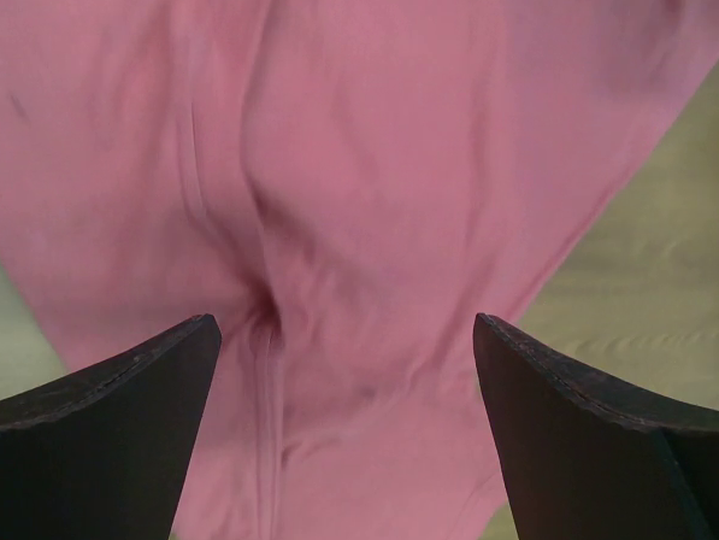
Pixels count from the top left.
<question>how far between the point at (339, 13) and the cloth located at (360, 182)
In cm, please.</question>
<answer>8.1</answer>
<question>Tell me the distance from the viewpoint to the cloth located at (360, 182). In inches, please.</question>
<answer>9.6</answer>
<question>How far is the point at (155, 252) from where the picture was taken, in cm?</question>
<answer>20.9</answer>
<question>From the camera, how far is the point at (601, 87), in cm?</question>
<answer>30.0</answer>
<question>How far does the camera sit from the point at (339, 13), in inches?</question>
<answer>8.9</answer>
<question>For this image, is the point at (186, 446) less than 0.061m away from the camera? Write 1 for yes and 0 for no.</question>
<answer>0</answer>
